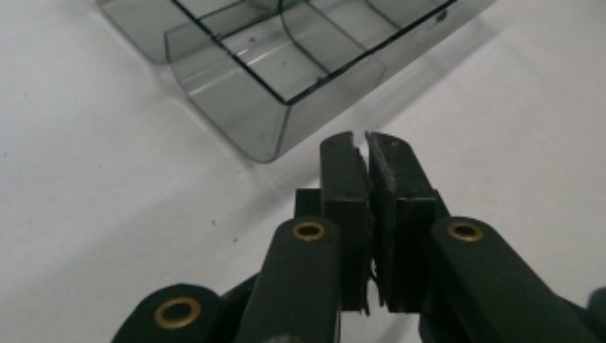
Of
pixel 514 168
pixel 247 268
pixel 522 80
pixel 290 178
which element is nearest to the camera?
pixel 247 268

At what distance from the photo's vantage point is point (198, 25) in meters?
0.131

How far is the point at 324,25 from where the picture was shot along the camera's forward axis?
204 mm

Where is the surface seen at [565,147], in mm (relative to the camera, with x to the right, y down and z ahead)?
(135, -12, 202)

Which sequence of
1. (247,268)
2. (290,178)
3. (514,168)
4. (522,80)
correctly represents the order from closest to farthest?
(247,268)
(290,178)
(514,168)
(522,80)

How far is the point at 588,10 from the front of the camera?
27.9 centimetres

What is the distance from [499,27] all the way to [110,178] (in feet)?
0.765

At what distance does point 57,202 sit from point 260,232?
6.8 centimetres

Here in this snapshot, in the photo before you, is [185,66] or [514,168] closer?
[185,66]

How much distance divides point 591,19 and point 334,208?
0.299m

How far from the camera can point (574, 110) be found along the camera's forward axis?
22.0cm

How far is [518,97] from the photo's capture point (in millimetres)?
215

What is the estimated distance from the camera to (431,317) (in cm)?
7.6

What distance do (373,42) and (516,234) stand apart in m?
0.114

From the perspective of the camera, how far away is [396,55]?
0.164 metres

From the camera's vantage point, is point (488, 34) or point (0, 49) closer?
point (0, 49)

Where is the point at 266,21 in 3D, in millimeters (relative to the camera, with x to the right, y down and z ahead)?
(-17, -71, 192)

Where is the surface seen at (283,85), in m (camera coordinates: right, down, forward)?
(-0.009, -0.038, 0.183)

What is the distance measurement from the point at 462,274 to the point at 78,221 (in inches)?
4.85

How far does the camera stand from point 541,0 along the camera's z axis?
10.74 inches

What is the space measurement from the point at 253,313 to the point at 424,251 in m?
0.035

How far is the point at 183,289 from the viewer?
64 mm

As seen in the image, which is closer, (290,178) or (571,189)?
(290,178)
